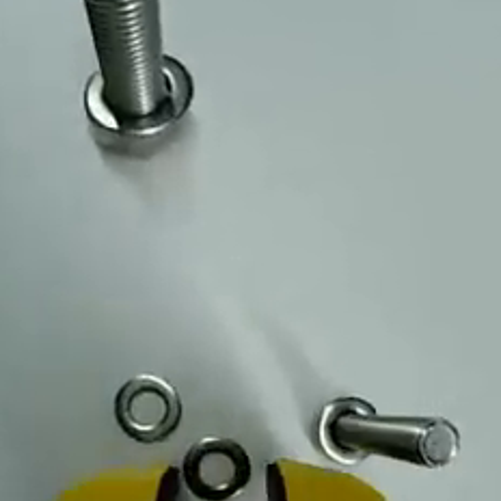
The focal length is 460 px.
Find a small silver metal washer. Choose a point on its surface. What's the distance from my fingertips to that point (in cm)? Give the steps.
Where the fingertips would meet: pixel (241, 453), depth ~ 12.8 cm
Small silver metal washer: pixel (152, 385), depth ~ 13.0 cm
Forward = object depth - fingertip depth = 13.0 - 12.8 = 0.2 cm
Right of the fingertips ~ -2.6 cm
Down from the fingertips ~ -2.1 cm
Distance = sqrt(forward**2 + right**2 + down**2) = sqrt(0.2**2 + (-2.6)**2 + (-2.1)**2) = 3.3 cm
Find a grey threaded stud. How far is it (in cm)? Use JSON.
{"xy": [137, 98], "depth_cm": 13.2}
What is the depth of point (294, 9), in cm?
17.8
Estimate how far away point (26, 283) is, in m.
0.138
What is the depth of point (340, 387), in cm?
13.1
